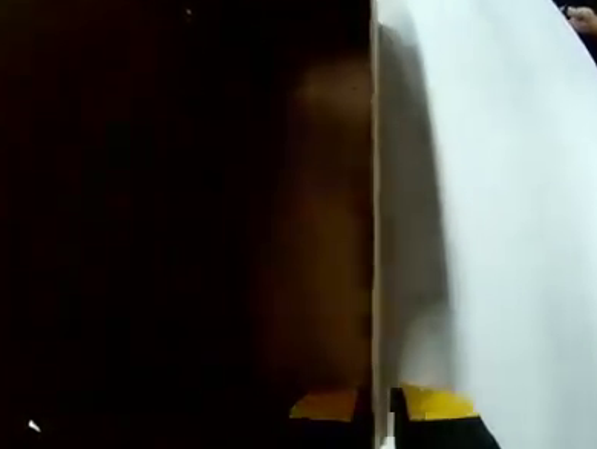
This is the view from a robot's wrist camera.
Work out how far the spot at pixel x=463, y=331 is from the camera's viewpoint.
1: 0.06 meters 2: 0.09 meters 3: 0.14 meters
3
between the spot at pixel x=472, y=347 and the spot at pixel x=313, y=282 which is further from camera
1: the spot at pixel x=313, y=282 2: the spot at pixel x=472, y=347
1
Can you measure the spot at pixel x=463, y=235 to the spot at pixel x=381, y=268?
1: 0.05 meters 2: 0.08 meters
1
What is the depth value of the spot at pixel x=463, y=235?
1: 0.15 meters 2: 0.08 meters
1
